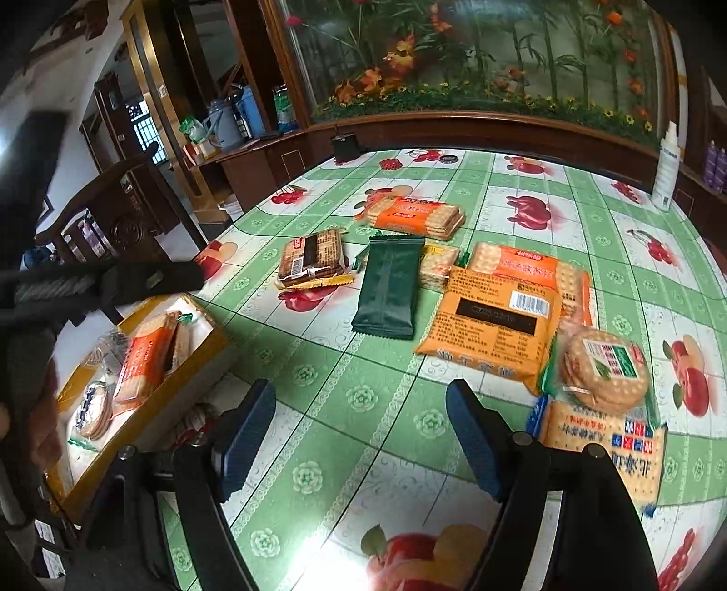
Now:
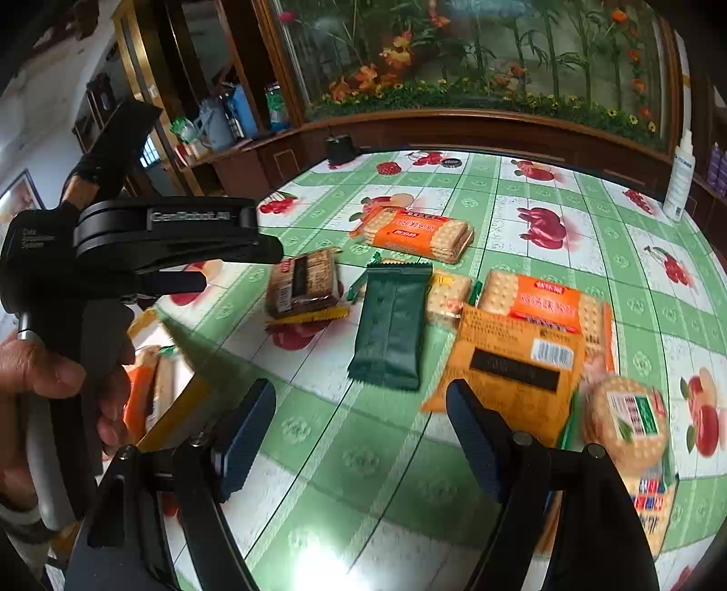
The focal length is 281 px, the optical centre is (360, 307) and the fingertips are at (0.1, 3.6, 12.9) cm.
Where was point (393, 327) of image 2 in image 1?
[391, 285]
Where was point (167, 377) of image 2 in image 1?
[185, 340]
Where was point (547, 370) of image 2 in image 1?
[525, 316]
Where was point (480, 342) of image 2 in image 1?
[464, 293]
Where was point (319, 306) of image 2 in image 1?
[327, 274]
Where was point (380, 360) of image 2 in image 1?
[380, 313]
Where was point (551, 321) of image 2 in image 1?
[530, 281]
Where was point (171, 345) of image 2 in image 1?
[190, 312]
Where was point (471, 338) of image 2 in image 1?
[457, 290]
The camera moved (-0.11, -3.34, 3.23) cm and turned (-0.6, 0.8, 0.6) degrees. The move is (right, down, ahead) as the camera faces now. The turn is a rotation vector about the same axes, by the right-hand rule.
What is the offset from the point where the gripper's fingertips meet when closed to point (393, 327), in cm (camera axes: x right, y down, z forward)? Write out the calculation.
In image 1: (391, 285)
Lens distortion: small
Corrected for the turn = (391, 285) rotated by (0.6, -0.8, -0.6) degrees = (387, 282)
Parallax in y = 282 − 327 = -45 px
Pixels from centre = 282 − 307 = -25 px
Depth = (focal length × move down − pixels from centre × move ahead) ÷ parallax = (281 × (-3.34) − (-25) × 3.23) ÷ (-45) = (-938.54 − (-80.75)) ÷ (-45) = -857.79 ÷ (-45) = 19.1 cm
Right of the camera = (x − centre x) × depth ÷ focal length = (393 − 360) × 19.1 ÷ 281 = 2.2 cm
Down from the camera = (y − centre y) × depth ÷ focal length = (327 − 307) × 19.1 ÷ 281 = 1.4 cm
Offset = (right, down, depth) − fingertips = (2.2, 1.4, 19.1) − (0.1, 3.6, 12.9) = (2.1, -2.2, 6.2) cm
Between the fingers? no
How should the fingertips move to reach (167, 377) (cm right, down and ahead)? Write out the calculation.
In image 1: (185, 340)
Lens distortion: too large to triangulate
Depth ≈ 21.7 cm
Right of the camera ≈ -18.5 cm
Down from the camera ≈ 6.7 cm
Offset = (right, down, depth) − fingertips = (-18.5, 6.7, 21.7) − (0.1, 3.6, 12.9) = (-18.6, 3.1, 8.8) cm
Between the fingers? no
